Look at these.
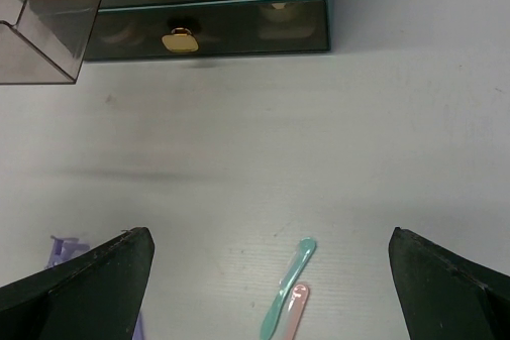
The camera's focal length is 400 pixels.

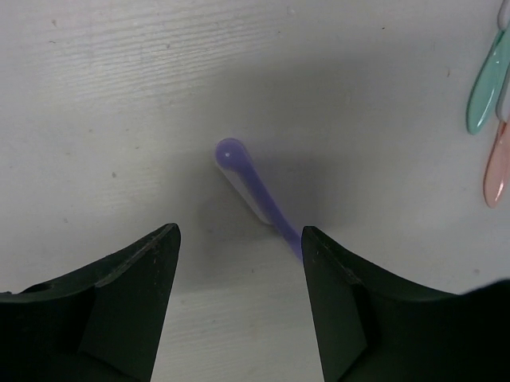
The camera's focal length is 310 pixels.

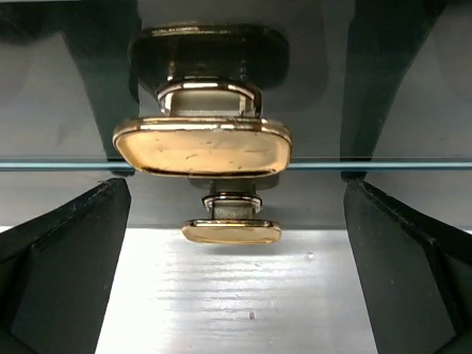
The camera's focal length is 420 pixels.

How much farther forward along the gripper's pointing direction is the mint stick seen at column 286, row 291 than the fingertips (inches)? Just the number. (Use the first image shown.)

3.2

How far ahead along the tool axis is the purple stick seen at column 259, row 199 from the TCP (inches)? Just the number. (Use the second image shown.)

1.1

